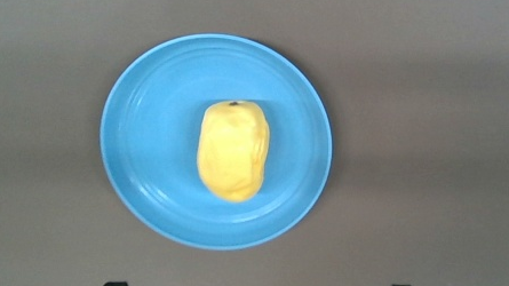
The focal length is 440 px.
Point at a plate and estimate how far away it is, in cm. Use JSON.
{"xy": [157, 103], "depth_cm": 38.7}
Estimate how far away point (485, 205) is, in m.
0.426
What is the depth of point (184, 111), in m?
0.391
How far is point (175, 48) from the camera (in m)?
0.364
